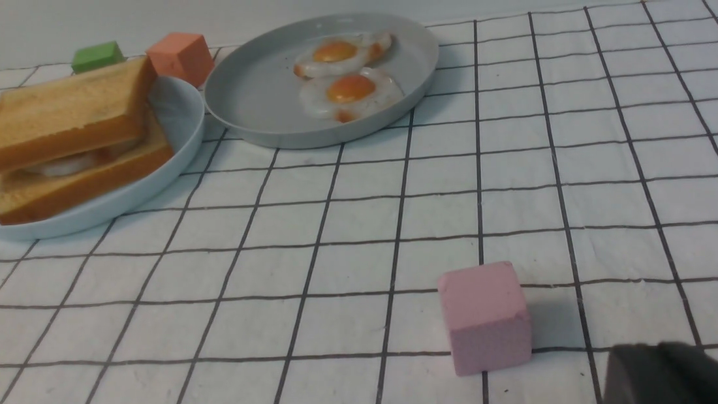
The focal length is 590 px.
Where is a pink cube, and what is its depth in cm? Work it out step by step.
Position in the image: (482, 295)
Opposite edges: (475, 266), (497, 369)
Apparent size = √((497 - 475)² + (369 - 266)²) = 105 px
True size ≈ 4.8 cm
Depth = focal length × true size / apparent size = 590 × 4.8 / 105 = 27.0 cm
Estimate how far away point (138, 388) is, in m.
0.293
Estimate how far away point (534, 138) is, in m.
0.397
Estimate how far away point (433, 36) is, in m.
0.489
